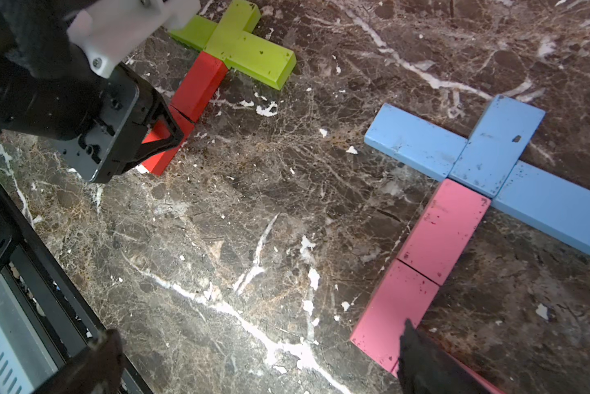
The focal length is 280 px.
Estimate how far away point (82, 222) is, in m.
0.303
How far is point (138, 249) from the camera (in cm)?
27.2
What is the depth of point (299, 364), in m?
0.205
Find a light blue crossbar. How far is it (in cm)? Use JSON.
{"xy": [498, 146], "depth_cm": 17.9}
